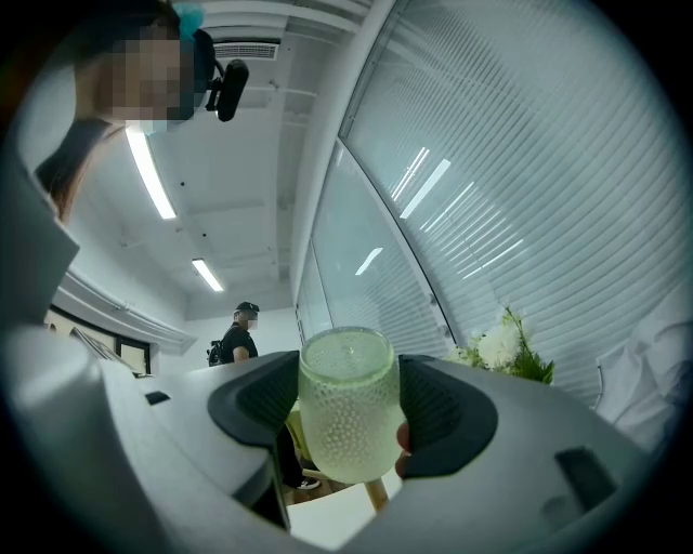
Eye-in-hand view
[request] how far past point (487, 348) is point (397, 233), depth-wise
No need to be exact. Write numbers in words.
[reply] forty-two centimetres
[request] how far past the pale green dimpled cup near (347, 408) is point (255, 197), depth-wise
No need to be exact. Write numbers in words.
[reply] two hundred nine centimetres
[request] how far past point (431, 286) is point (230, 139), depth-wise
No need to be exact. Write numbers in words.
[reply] eighty-three centimetres
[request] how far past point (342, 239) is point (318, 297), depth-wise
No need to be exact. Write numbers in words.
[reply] sixty-five centimetres
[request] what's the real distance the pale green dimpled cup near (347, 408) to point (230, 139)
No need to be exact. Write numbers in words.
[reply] two hundred forty-six centimetres
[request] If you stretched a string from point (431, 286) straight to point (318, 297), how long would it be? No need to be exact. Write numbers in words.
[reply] one hundred thirty-seven centimetres
